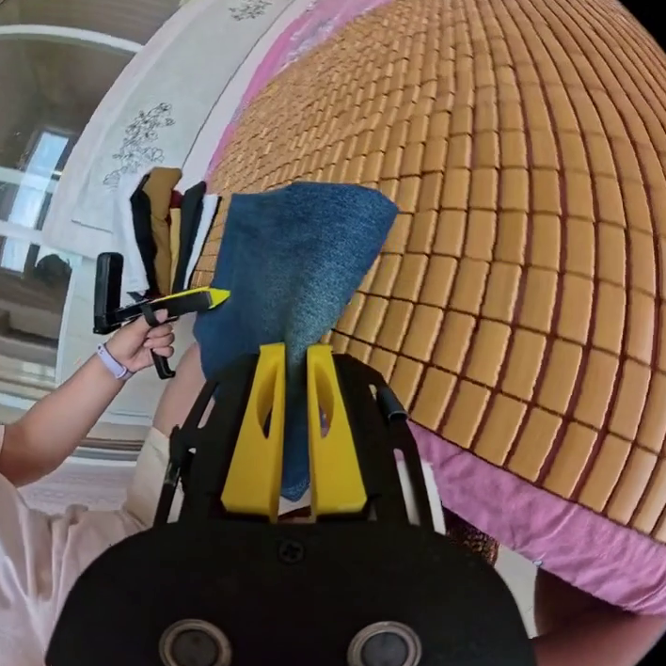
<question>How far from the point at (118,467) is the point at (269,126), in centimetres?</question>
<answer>Approx. 167.5 cm</answer>
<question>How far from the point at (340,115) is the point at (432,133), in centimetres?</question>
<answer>Approx. 18.3 cm</answer>
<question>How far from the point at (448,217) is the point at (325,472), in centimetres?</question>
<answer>Approx. 19.5 cm</answer>
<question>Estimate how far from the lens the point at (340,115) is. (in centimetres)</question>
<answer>Approx. 31.0 cm</answer>
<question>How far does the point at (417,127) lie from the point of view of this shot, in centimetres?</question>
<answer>Approx. 21.4 cm</answer>
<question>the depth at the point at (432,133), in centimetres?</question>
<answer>Approx. 20.2 cm</answer>
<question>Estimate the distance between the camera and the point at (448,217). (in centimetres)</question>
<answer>Approx. 18.4 cm</answer>
